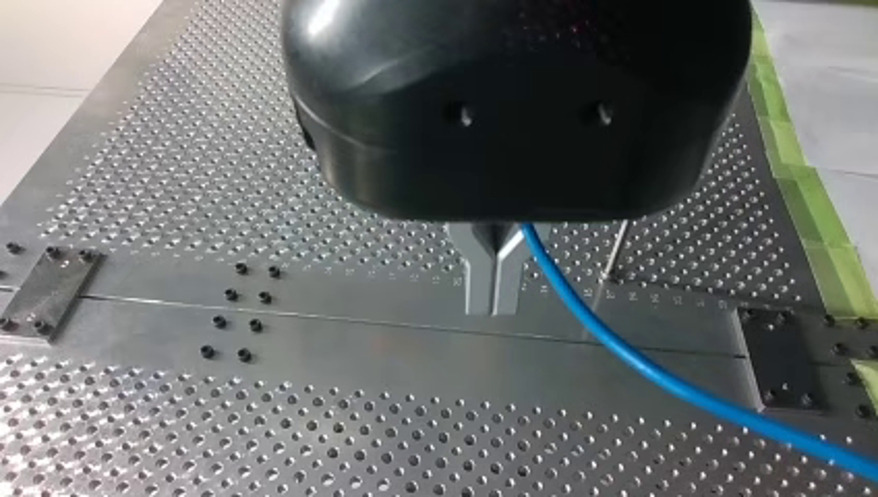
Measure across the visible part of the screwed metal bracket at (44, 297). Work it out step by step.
Real size ≈ 9.1 cm
Endpoints: (22, 338), (71, 251)
Apparent size = √((71 − 22)² + (338 − 251)²) = 100 px
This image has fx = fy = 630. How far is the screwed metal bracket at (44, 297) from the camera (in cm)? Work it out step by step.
Depth = focal length × real size ÷ apparent size = 630 × 9.1 ÷ 100 = 57.3 cm
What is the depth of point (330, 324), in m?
0.538
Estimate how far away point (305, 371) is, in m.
0.507
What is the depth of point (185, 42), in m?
0.823
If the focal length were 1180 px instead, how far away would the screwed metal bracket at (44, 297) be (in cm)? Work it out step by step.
Depth = focal length × real size ÷ apparent size = 1180 × 9.1 ÷ 100 = 107.4 cm
